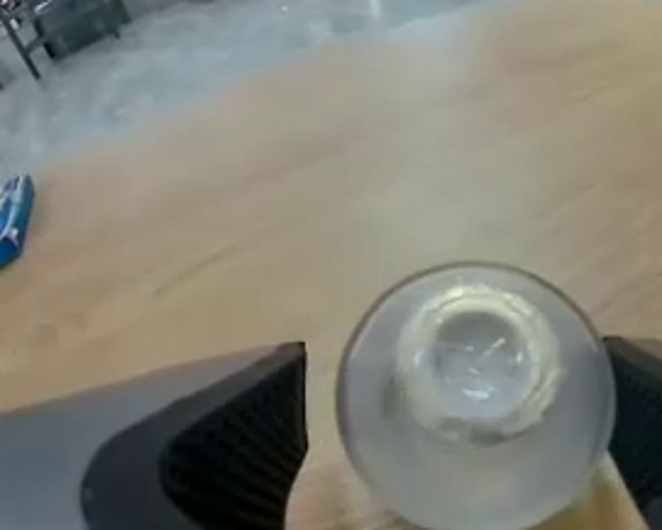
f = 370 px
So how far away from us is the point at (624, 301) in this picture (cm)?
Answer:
14.7 cm
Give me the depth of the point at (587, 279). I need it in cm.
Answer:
15.9 cm
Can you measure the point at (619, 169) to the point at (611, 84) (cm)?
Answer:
10.8 cm
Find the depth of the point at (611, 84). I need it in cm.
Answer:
21.7 cm
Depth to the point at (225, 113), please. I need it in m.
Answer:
0.326 m
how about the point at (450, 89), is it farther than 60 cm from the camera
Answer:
no
